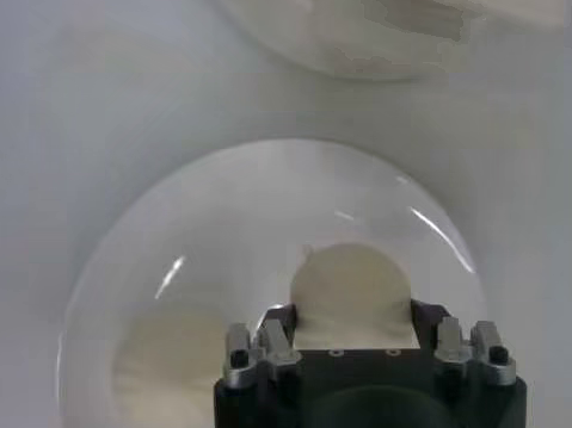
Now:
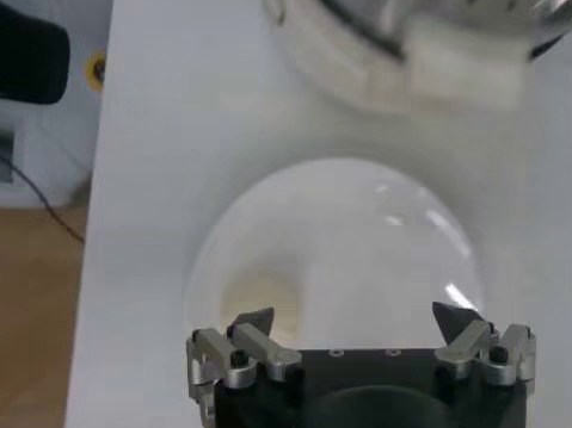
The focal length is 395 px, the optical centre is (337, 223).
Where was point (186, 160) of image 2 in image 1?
[75, 140]
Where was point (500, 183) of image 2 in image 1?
[502, 170]
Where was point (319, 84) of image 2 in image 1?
[262, 36]
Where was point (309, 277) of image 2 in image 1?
[253, 298]
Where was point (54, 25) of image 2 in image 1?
out of view
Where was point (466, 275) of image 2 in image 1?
[462, 291]
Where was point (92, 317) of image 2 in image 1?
out of view
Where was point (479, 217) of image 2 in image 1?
[476, 215]
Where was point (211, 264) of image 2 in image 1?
[108, 285]
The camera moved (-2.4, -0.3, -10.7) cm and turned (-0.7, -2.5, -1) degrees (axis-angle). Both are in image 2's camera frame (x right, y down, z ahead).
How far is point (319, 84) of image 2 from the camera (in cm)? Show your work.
In image 1: (262, 36)
Lens distortion: small
Corrected for the turn = (262, 36) rotated by (0.7, 2.5, 1) degrees = (283, 30)
Shift in y = 30 - 84 = -54 px
Pixels from centre = 30 - 223 = -193 px
Depth = (focal length * move down - pixels from centre * move ahead) / shift = (395 * (-0.3) - (-193) * (-10.7)) / (-54) = (-118.5 - 2065.1) / (-54) = -2183.6 / (-54) = 40.4 cm
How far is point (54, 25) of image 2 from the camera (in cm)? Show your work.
In image 1: out of view, so can't triangulate
Depth: about 80.7 cm
